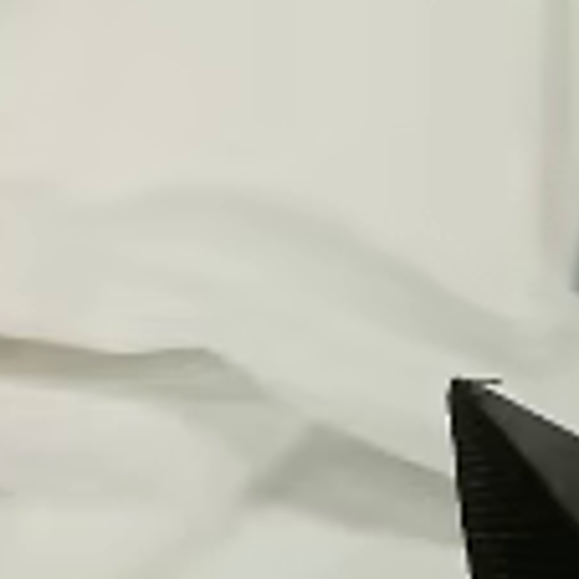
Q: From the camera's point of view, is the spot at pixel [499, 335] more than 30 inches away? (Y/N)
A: N
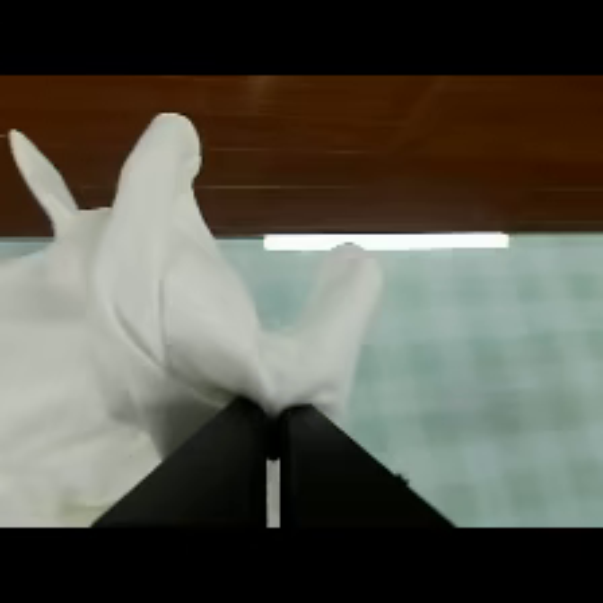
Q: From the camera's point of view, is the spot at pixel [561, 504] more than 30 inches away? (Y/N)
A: N
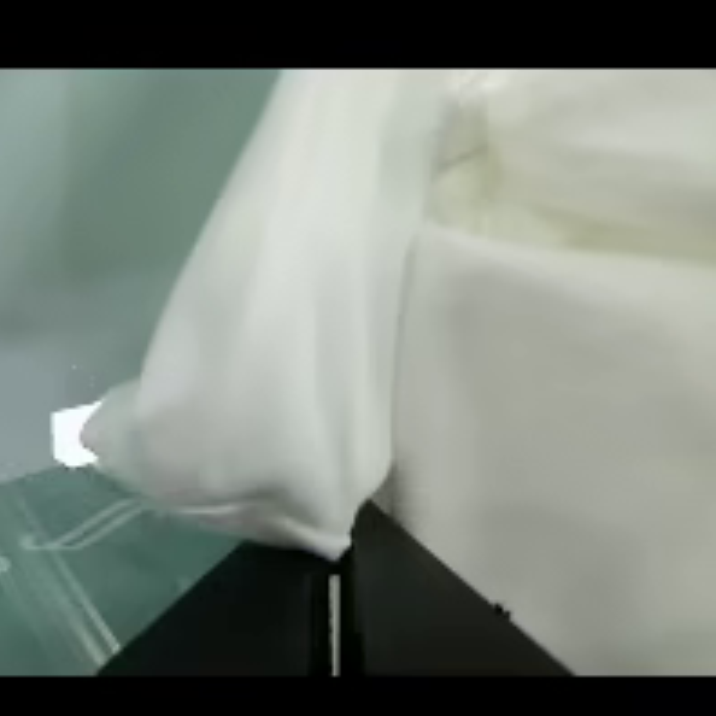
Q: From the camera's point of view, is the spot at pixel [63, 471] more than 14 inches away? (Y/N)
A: N
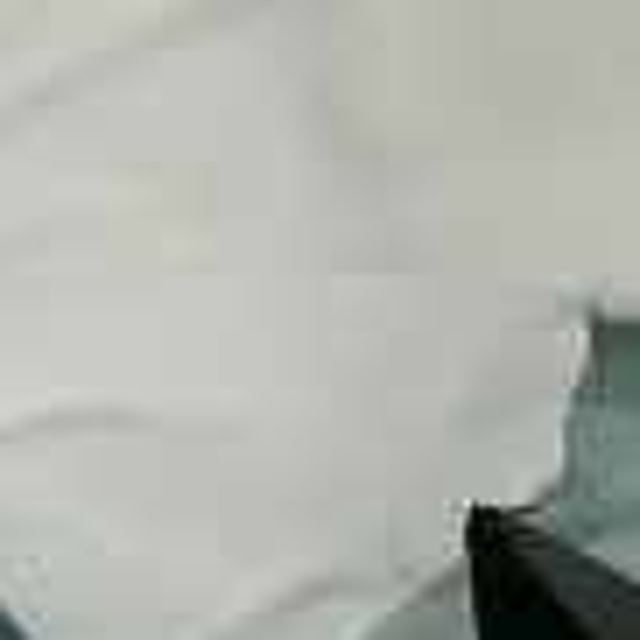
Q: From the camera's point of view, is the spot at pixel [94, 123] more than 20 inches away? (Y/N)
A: N
